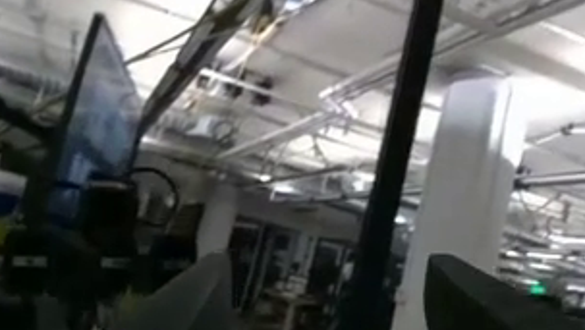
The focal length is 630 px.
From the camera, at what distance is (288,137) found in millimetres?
5137

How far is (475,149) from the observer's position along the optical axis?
13.462 ft

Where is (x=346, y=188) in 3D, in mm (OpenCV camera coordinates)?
(420, 183, 4929)

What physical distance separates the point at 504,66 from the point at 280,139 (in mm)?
1813

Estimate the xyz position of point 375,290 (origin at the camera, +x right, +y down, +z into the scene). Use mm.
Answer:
(105, 160, 799)

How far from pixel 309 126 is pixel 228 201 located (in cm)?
91.3

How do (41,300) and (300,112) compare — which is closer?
(41,300)

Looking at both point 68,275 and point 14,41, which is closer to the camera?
point 68,275

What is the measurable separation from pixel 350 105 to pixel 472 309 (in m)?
5.143

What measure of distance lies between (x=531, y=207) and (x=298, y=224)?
79.65 inches

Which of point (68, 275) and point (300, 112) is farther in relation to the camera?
point (300, 112)

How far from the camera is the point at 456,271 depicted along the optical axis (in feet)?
0.318

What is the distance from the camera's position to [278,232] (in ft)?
15.825

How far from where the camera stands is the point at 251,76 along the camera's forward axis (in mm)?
5215

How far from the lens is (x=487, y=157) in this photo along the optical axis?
405.9 cm

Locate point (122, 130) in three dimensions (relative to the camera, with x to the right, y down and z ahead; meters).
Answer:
(-0.377, -0.077, 1.375)

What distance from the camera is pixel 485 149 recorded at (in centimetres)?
408.3

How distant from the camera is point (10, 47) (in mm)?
5022

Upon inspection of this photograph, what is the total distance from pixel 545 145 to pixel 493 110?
1267 mm

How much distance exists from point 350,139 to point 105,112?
158.23 inches

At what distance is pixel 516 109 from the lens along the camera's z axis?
4225mm
